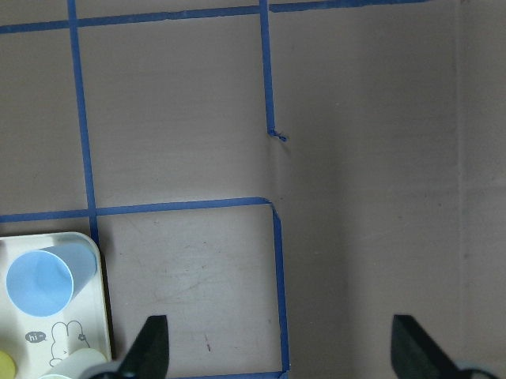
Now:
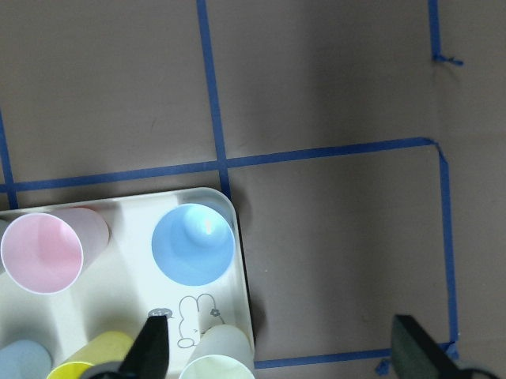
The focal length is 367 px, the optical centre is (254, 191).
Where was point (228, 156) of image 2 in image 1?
[97, 206]
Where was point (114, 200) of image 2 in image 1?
[0, 239]
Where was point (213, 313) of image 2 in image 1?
[80, 338]
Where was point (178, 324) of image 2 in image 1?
[50, 346]
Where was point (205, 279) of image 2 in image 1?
[53, 311]
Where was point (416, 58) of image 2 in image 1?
[253, 133]
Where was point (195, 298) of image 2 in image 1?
[65, 324]
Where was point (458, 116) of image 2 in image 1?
[288, 182]
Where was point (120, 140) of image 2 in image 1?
[7, 187]
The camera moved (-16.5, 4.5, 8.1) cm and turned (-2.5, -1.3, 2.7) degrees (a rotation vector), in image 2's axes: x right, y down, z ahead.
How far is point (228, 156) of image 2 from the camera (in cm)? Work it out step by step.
In image 1: (97, 206)
Lens distortion: small
Corrected for the turn = (97, 206) rotated by (2.5, 1.3, -2.7) degrees = (107, 197)
Disparity in x = 107 - 228 = -121 px
Pixels from centre = 107 - 254 = -147 px
Depth = (focal length * move right - pixels from centre * move ahead) / disparity = (367 * (-16.5) - (-147) * 8.1) / (-121) = (-6055.5 - (-1190.7)) / (-121) = -4864.8 / (-121) = 40.2 cm
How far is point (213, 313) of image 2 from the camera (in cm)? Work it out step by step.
In image 1: (80, 338)
Lens distortion: small
Corrected for the turn = (80, 338) rotated by (2.5, 1.3, -2.7) degrees = (99, 326)
Disparity in x = 99 - 213 = -114 px
Pixels from centre = 99 - 254 = -155 px
Depth = (focal length * move right - pixels from centre * move ahead) / disparity = (367 * (-16.5) - (-155) * 8.1) / (-114) = (-6055.5 - (-1255.5)) / (-114) = -4800 / (-114) = 42.1 cm
